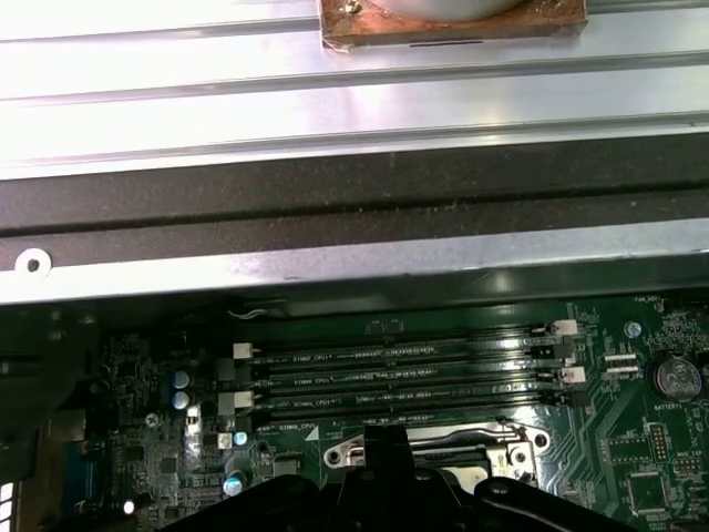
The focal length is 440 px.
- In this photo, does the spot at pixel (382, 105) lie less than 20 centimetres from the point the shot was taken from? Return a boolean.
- False
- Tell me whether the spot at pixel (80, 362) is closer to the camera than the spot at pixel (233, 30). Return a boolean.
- True
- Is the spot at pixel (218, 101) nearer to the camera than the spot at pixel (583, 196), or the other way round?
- The spot at pixel (583, 196)
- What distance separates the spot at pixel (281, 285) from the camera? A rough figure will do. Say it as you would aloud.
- Six centimetres
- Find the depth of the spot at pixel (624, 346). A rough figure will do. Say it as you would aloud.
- Twenty-one centimetres
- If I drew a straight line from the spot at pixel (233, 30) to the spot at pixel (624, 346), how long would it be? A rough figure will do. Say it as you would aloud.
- Twenty-eight centimetres
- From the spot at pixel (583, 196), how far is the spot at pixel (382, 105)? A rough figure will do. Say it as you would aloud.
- Twenty-one centimetres
